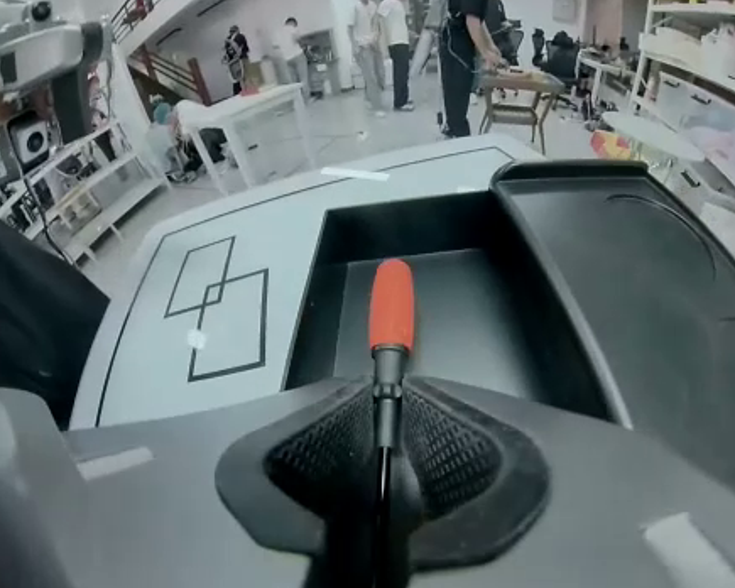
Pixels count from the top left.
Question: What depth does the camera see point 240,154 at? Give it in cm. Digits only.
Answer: 128.2

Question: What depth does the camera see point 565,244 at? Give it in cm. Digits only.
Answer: 10.9

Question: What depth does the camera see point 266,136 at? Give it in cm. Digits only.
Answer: 298.8

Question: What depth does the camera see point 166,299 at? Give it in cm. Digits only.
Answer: 23.7

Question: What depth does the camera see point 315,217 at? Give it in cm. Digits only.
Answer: 27.5

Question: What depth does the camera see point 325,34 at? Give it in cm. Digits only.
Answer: 332.0

